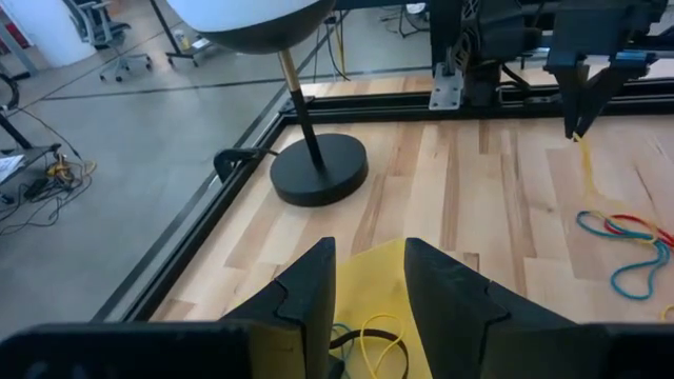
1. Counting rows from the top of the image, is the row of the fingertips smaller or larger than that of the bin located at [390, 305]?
smaller
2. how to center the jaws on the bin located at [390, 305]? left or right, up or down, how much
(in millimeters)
right: 40, down: 172
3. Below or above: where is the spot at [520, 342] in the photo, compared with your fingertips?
below
